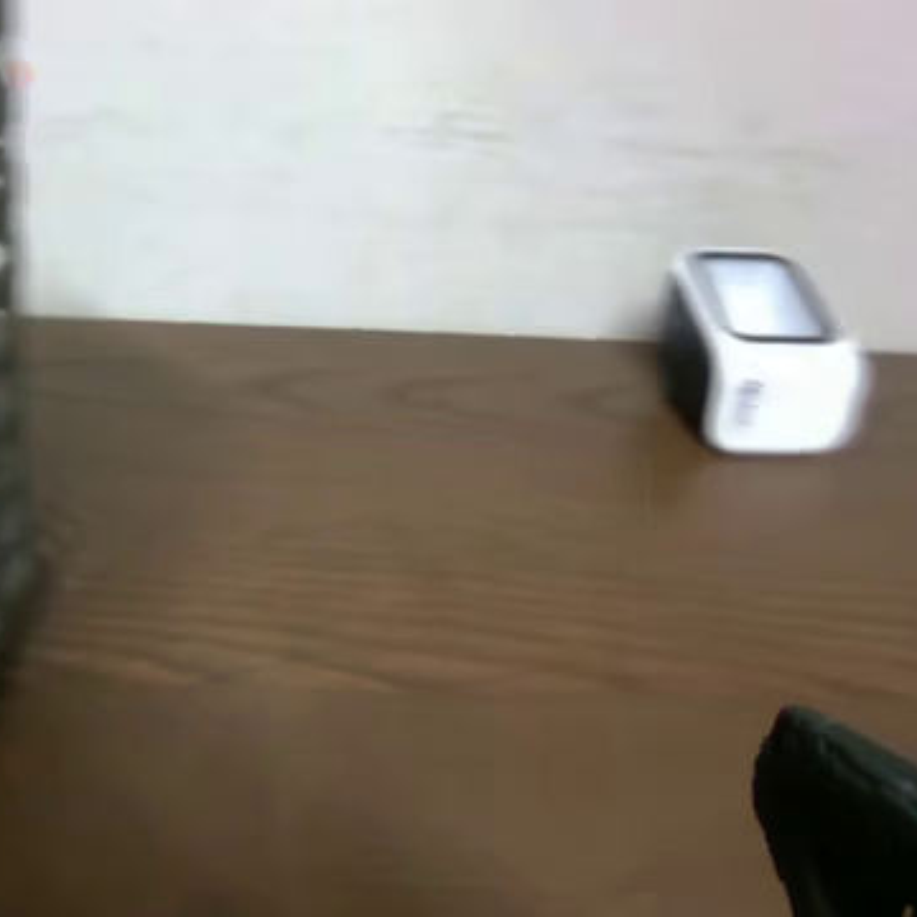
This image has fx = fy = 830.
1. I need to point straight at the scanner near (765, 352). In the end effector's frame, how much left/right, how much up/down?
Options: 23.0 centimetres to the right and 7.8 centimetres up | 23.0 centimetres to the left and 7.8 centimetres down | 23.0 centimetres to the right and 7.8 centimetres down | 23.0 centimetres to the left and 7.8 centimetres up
23.0 centimetres to the right and 7.8 centimetres down
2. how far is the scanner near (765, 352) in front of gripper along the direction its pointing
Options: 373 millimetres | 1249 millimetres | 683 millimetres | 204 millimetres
373 millimetres
